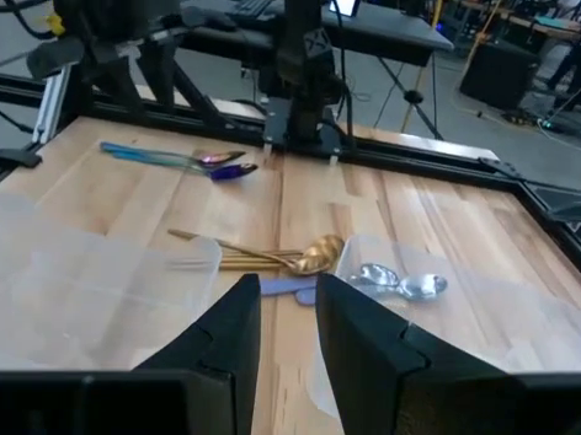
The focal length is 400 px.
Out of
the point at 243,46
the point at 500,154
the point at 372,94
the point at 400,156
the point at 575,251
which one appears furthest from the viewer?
the point at 372,94

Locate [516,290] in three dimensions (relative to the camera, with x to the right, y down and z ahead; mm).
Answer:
(261, 85, 482)

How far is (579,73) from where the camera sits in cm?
454.6

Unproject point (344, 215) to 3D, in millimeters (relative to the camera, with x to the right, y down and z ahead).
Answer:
(70, -2, 537)

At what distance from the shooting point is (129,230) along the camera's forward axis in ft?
1.38

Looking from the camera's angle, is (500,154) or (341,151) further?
(500,154)

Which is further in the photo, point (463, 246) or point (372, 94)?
point (372, 94)

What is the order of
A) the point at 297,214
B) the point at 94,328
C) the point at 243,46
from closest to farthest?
the point at 94,328 → the point at 297,214 → the point at 243,46

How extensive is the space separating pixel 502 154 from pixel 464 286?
3363 millimetres

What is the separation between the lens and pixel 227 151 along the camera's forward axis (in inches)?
24.41

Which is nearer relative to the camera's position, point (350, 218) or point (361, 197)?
point (350, 218)

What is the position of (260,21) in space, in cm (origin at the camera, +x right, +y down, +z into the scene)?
(-8.2, -52.6, 106.1)

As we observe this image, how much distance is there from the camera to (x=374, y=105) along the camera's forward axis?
11.362ft

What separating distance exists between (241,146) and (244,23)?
585 mm

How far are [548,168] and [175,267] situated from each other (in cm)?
367.9

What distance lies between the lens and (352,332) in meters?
0.08

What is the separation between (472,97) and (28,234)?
5110 millimetres

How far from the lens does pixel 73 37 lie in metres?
0.33

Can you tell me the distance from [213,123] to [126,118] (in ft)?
0.48

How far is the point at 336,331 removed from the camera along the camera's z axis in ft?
0.30

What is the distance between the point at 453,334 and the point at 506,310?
0.09 meters

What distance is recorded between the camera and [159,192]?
0.49 metres

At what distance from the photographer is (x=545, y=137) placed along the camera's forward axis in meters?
4.08
